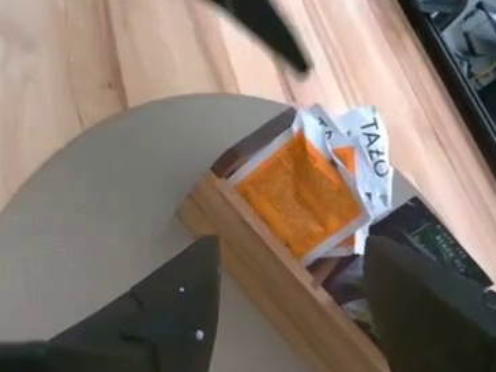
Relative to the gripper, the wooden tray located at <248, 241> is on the left.
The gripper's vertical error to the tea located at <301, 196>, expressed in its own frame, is 4 centimetres down.
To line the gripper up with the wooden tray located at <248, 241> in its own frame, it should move 2 centimetres to the left and 6 centimetres down.
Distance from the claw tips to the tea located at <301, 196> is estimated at 13 centimetres.
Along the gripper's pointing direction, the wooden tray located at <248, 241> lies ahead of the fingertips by 12 centimetres.
